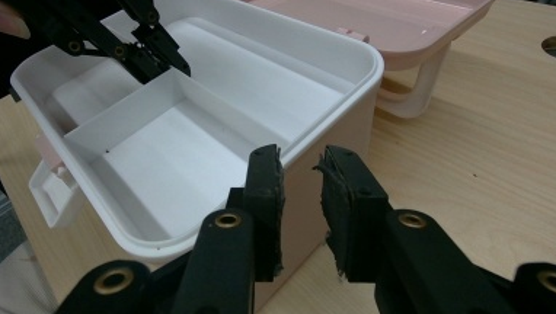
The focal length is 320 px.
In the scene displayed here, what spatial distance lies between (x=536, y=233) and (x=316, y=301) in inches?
6.48

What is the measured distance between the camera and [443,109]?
0.313 metres

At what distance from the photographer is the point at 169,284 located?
6.6 cm

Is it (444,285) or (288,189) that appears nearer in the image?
(444,285)

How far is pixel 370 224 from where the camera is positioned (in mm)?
75

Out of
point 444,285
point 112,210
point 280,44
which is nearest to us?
point 444,285

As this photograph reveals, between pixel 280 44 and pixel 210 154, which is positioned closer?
pixel 210 154

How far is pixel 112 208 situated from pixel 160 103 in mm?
83

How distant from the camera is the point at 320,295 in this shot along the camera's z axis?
22.1 cm

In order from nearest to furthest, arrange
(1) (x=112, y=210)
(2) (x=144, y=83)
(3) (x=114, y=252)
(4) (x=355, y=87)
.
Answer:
(1) (x=112, y=210), (4) (x=355, y=87), (2) (x=144, y=83), (3) (x=114, y=252)

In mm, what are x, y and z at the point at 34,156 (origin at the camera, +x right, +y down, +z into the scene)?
(-279, -1, 354)

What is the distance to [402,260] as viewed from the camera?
0.062 metres

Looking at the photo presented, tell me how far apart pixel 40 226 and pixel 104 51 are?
0.711ft

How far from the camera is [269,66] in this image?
21.8 centimetres

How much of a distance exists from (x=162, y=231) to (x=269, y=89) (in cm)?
10.8

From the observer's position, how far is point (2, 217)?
3.571 ft

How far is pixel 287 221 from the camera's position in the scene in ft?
0.552

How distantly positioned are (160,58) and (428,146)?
0.773ft

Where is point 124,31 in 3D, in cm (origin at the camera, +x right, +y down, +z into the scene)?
(-12.2, -10.0, 24.6)

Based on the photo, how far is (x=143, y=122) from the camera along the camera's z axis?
193mm

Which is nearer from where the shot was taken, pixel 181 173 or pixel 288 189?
pixel 288 189

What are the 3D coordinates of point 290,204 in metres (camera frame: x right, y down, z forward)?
(0.006, 0.023, 0.157)

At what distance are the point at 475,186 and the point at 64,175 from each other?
28.5cm
